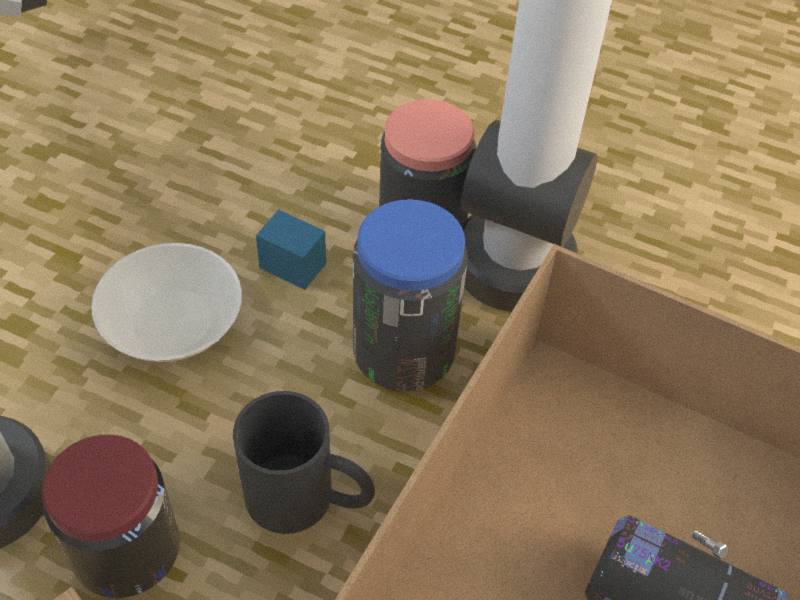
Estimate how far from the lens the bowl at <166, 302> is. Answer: 89.5 cm.
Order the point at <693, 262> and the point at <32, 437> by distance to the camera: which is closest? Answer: The point at <32, 437>.
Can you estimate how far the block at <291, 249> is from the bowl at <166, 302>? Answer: 11.8 cm.
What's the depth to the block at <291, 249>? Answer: 88.3 cm.
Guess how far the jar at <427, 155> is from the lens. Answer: 84.8 cm.
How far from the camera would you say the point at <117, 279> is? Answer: 88.2 cm.
